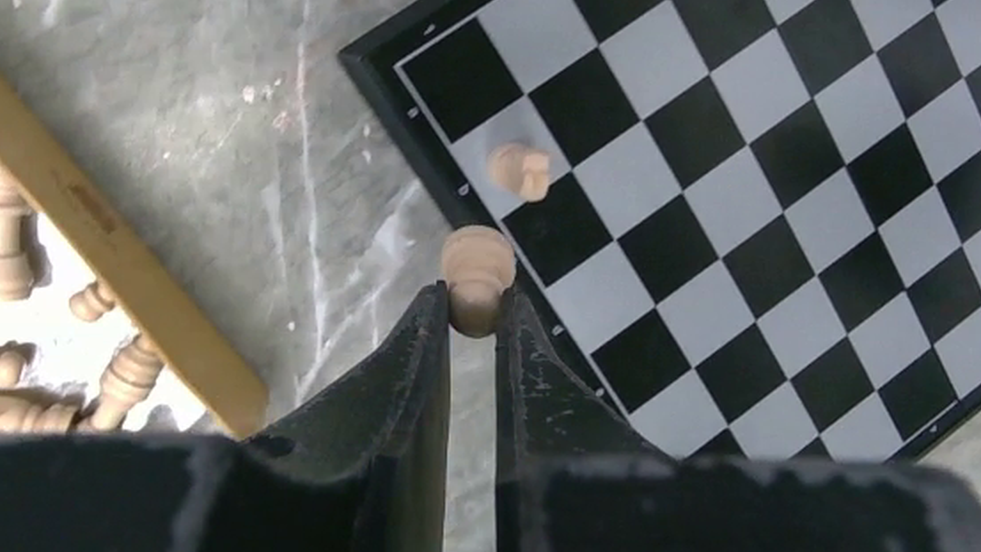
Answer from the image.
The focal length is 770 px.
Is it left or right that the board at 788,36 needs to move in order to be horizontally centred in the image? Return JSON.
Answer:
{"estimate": "left"}
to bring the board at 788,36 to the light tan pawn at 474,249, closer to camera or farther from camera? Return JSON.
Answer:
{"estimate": "closer"}
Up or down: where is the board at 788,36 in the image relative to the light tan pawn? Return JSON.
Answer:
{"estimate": "up"}
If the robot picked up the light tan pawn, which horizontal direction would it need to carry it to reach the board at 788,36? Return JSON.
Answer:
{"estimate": "right"}
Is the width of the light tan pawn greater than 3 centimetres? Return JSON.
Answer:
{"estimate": false}
